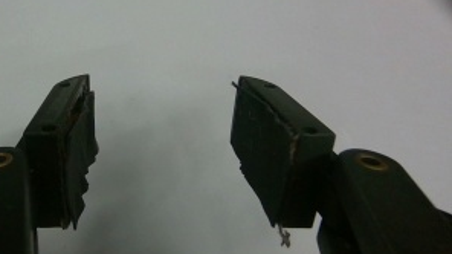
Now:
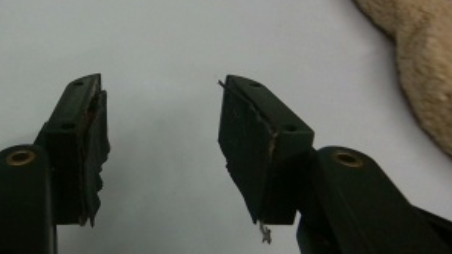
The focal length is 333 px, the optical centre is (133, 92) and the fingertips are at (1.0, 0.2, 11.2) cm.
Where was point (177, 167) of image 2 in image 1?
[191, 165]
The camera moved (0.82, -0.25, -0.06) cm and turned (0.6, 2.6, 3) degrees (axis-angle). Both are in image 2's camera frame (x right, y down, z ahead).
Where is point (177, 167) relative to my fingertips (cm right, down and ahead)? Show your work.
In image 1: (191, 165)
Lens distortion: small
Corrected for the turn = (191, 165) rotated by (-0.6, -2.6, -3) degrees = (179, 165)
Parallax in x = 179 - 177 = 2 px, too small to triangulate
Depth by eye ~ 15.1 cm
Right of the camera = (x - centre x) * depth / focal length = (177 - 133) * 15.1 / 333 = 2.0 cm
Down from the camera = (y - centre y) * depth / focal length = (167 - 92) * 15.1 / 333 = 3.4 cm
From the fingertips = (right, down, depth) - fingertips = (2.0, 3.4, 15.1) - (1.0, 0.2, 11.2) = (1.0, 3.2, 3.9) cm
Is that point where the fingertips would close? no
